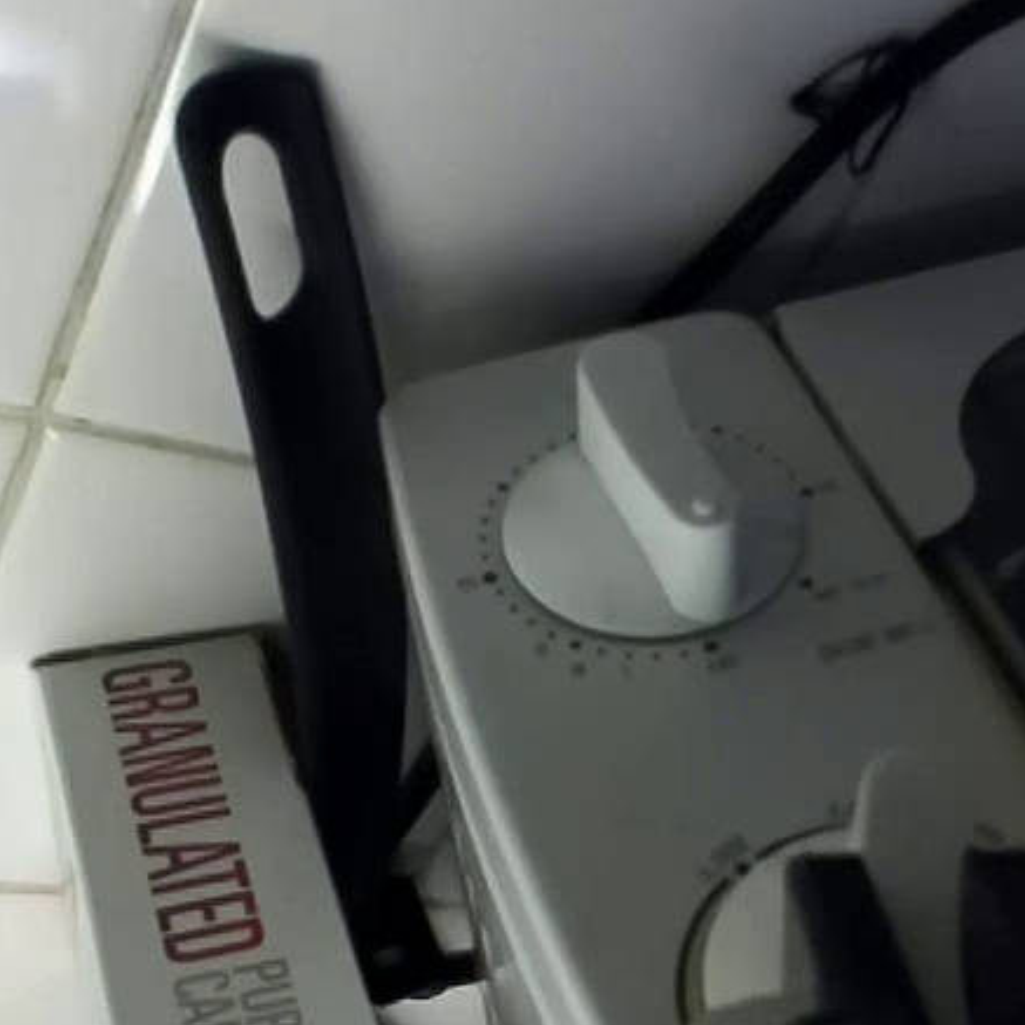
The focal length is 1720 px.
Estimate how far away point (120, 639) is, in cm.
30.1
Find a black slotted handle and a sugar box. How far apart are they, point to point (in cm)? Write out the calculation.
Black slotted handle: pixel (306, 390), depth ~ 25.7 cm
Sugar box: pixel (202, 908), depth ~ 27.2 cm
Gap across the image ~ 8.1 cm
Depth gap = 27.2 - 25.7 = 1.5 cm
Straight-line distance = sqrt(gap across the image**2 + depth gap**2) = sqrt(8.1**2 + 1.5**2) = 8.2 cm
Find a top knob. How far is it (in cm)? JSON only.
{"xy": [901, 803], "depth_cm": 18.4}
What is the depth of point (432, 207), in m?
0.257
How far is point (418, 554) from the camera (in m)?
0.237
